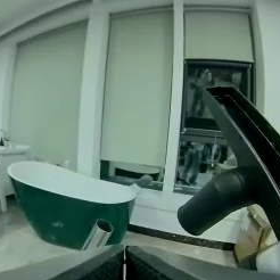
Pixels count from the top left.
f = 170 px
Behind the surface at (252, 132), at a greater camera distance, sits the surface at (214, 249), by 1.3 metres.
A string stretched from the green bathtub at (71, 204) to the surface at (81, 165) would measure 0.7 metres.
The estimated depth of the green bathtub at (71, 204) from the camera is 1.2 metres.
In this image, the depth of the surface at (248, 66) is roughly 1.6 metres.
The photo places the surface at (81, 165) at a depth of 1.8 metres.
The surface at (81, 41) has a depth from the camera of 2.0 metres.
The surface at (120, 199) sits 1.3 metres from the camera.
